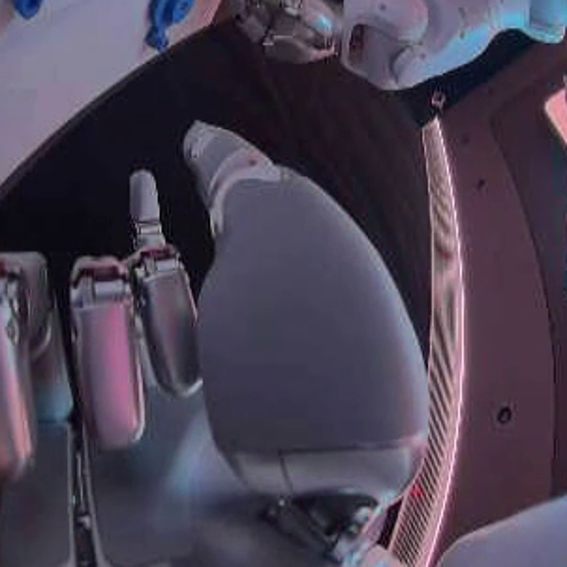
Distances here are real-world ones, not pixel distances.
Q1. Please compute the straight-line distance between the spot at <21, 113> and the spot at <79, 23>.
A1. ~0.068 m

Q2. Please compute the straight-line distance between the spot at <72, 4> and the spot at <85, 96>.
A2. ~0.101 m

Q3. Please compute the straight-line distance between the spot at <40, 27> and the spot at <76, 66>.
A3. ~0.062 m

Q4. Identify whichever of the spot at <79, 23> and the spot at <40, 27> lies farther from the camera.
A4. The spot at <79, 23>

Q5. Which is the more faraway one, the spot at <72, 4> or the spot at <76, 66>?
A5. The spot at <76, 66>

Q6. Which has the larger depth value, the spot at <85, 96> or the spot at <21, 113>?
A6. The spot at <85, 96>

Q7. distance camera the spot at <423, 122>
A7. ~2.404 m

